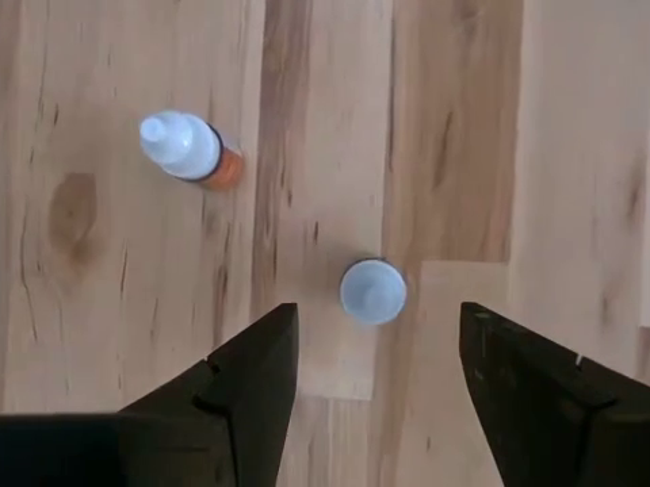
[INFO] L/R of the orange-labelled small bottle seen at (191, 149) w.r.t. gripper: left
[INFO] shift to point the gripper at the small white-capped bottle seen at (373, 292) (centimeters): 0.3 to the left and 0.6 up
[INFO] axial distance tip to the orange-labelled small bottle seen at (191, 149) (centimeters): 2.0
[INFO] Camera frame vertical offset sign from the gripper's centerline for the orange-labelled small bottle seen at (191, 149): up
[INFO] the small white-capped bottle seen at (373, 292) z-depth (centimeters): 11.0
